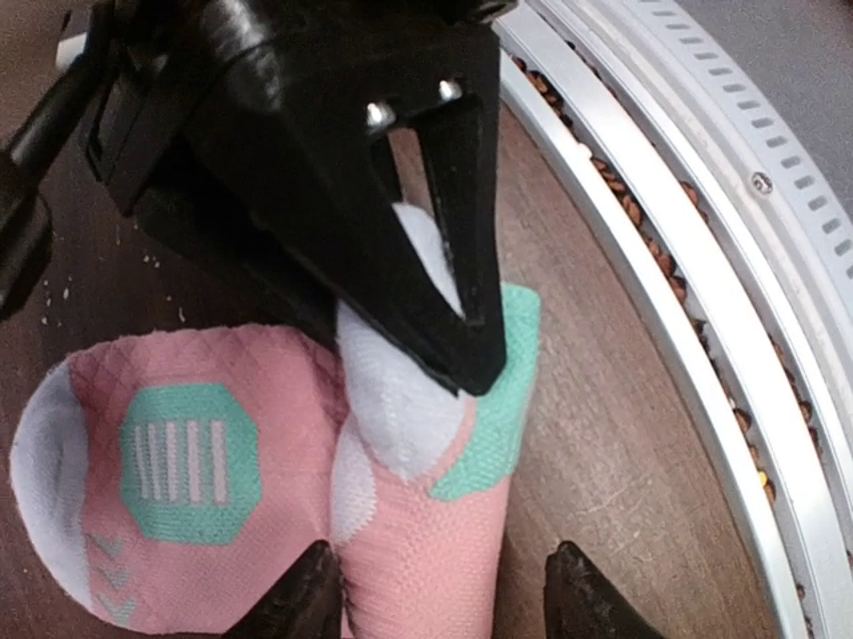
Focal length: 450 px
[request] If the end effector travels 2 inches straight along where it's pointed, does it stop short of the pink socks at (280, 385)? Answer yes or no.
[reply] no
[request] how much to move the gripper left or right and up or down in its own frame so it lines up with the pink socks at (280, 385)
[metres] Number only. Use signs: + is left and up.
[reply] (+0.043, +0.027)
